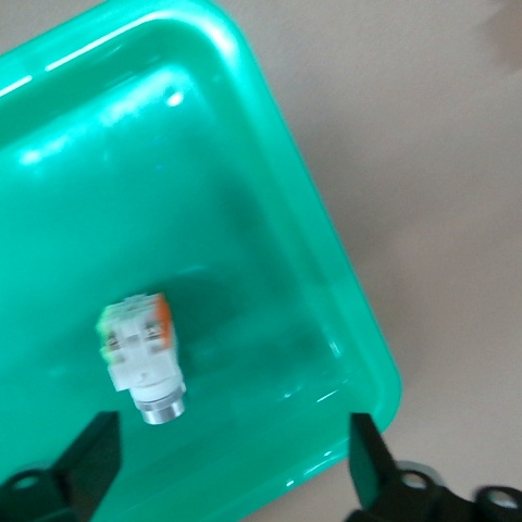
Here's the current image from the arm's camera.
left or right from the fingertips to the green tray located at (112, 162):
left
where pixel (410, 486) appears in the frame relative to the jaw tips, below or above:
below
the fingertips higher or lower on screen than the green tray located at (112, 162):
lower
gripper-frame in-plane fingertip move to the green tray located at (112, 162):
left 6.3 cm; up 10.9 cm
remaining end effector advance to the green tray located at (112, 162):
5.1 cm
